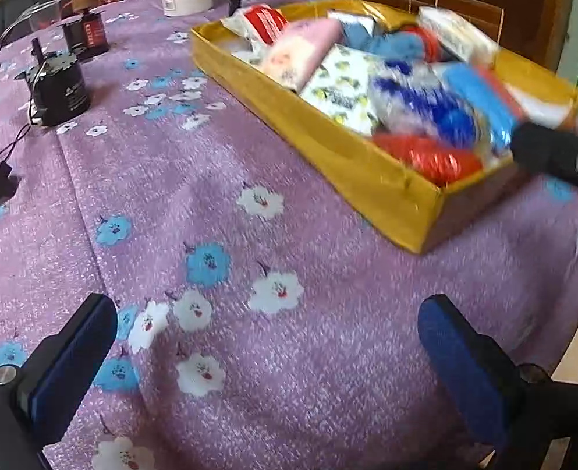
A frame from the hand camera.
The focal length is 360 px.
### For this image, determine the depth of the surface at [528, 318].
Around 14.5 centimetres.

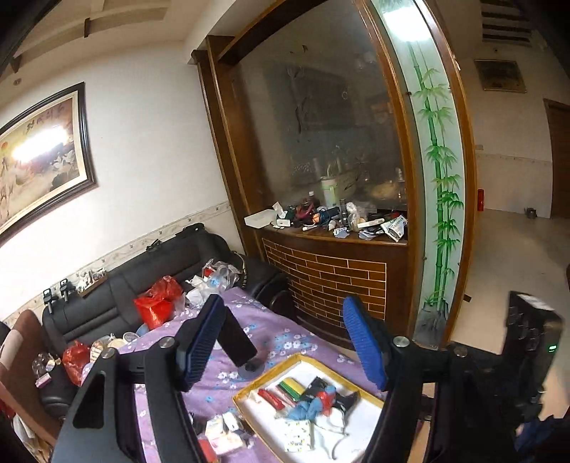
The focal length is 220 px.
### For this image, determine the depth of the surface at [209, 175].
Around 194.2 centimetres.

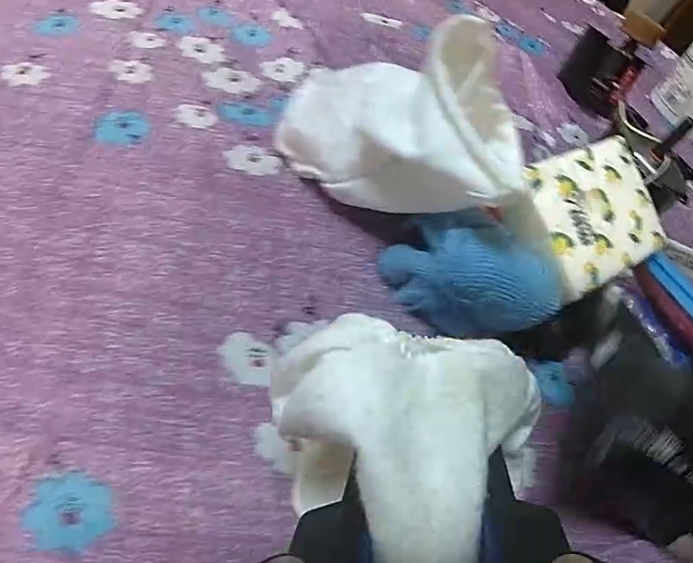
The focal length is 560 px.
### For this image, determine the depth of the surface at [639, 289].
Around 22.2 centimetres.

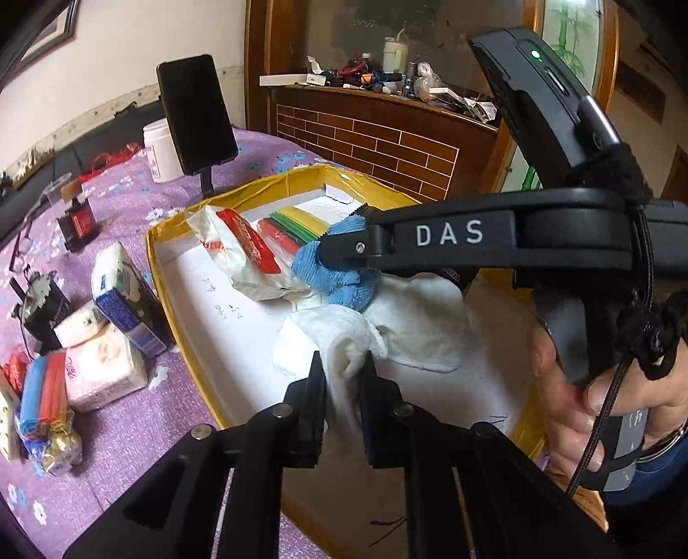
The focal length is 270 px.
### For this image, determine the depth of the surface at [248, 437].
Around 6.2 centimetres.

